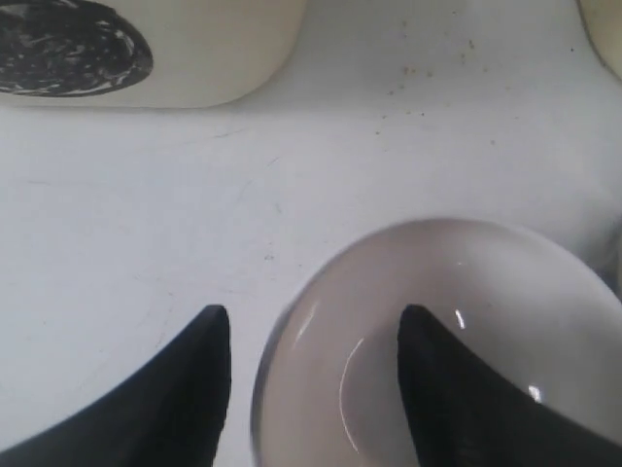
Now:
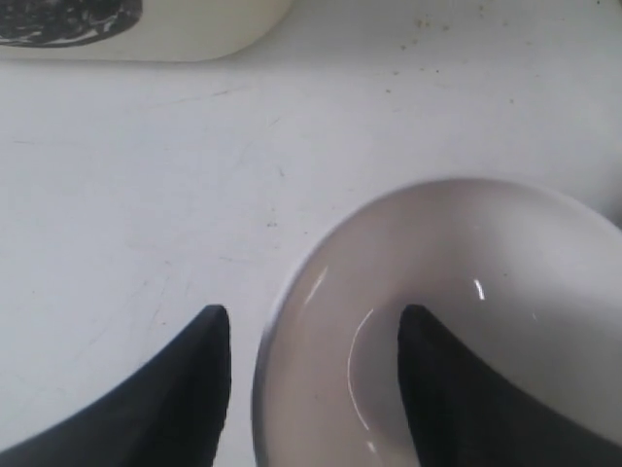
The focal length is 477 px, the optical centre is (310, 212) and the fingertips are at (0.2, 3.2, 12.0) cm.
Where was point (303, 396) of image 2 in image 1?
[296, 417]
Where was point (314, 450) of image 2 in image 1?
out of view
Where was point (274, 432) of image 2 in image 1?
[269, 446]
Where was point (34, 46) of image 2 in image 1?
[51, 95]
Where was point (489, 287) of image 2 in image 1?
[469, 317]
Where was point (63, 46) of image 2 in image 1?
[78, 96]
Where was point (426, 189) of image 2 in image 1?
[414, 226]
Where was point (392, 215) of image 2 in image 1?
[383, 250]
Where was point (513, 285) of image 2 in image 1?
[496, 314]
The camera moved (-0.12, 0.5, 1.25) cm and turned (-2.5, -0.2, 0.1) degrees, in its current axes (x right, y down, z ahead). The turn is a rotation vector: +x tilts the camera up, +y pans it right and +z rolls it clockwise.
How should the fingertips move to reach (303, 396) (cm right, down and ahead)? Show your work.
In image 1: (296, 417)
Lens distortion: small
Without the rotation = (296, 417) rotated by (2.5, 0.2, -0.1) degrees = (298, 393)
Shift in x = 298 - 303 = -5 px, too small to triangulate
Depth by eye ≈ 13.5 cm
Right of the camera = (x - centre x) × depth / focal length = (303 - 310) × 13.5 / 477 = -0.2 cm
Down from the camera = (y - centre y) × depth / focal length = (396 - 212) × 13.5 / 477 = 5.2 cm
Offset = (right, down, depth) - fingertips = (-0.2, 5.2, 13.5) - (0.2, 3.2, 12.0) = (-0.4, 2.0, 1.5) cm
Between the fingers? no
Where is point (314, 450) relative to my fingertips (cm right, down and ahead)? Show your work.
In image 1: out of view, so can't triangulate
Depth by eye ≈ 13.1 cm
Right of the camera = (x - centre x) × depth / focal length = (314 - 310) × 13.1 / 477 = 0.1 cm
Down from the camera = (y - centre y) × depth / focal length = (450 - 212) × 13.1 / 477 = 6.5 cm
Offset = (right, down, depth) - fingertips = (0.1, 6.5, 13.1) - (0.2, 3.2, 12.0) = (-0.1, 3.3, 1.1) cm
Between the fingers? no
